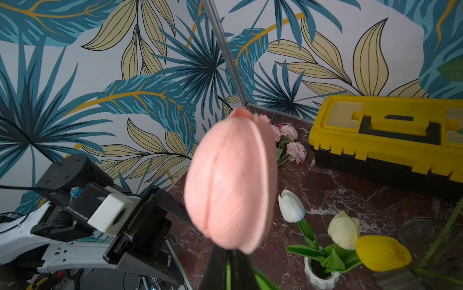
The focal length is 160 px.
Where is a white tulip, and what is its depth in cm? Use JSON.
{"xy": [291, 207], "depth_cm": 24.4}
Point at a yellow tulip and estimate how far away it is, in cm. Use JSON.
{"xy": [381, 253], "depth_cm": 17.4}
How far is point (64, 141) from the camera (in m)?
0.53
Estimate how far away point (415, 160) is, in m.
0.35
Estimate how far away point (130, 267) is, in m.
0.20
